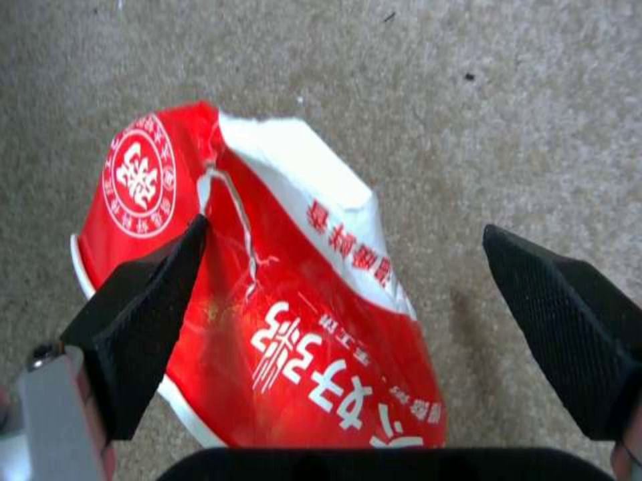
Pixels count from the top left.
**Question:** Quick one: the spot at [570, 237] or the spot at [546, 321], which is farther out from the camera? Tell me briefly.
**Answer:** Farther: the spot at [570, 237]

**Question:** Give the depth of the spot at [178, 274] relative to the camera. Give it in mm. Tell me briefly.
**Answer:** Approximately 100 mm.

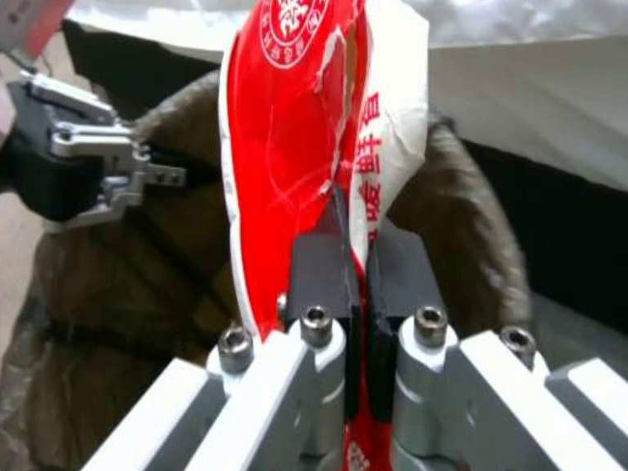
**Question:** Quick one: the spot at [502, 6] or the spot at [376, 179], which is farther out from the camera? Tell me briefly.
**Answer:** Farther: the spot at [502, 6]

**Question:** Give the depth of the spot at [381, 151] relative to the camera. Give it in mm. Tell me briefly.
**Answer:** Approximately 112 mm.

